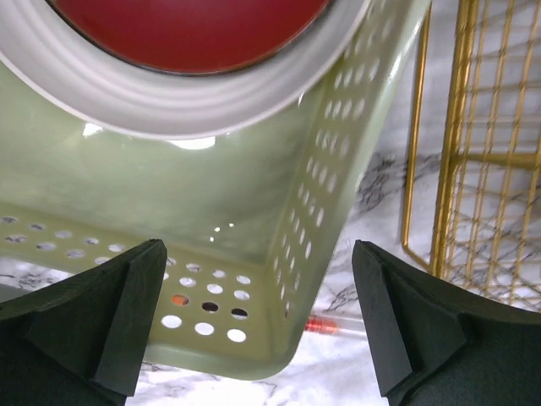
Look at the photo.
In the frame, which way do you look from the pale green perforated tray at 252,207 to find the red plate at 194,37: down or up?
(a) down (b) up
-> b
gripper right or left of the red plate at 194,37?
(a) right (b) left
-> a
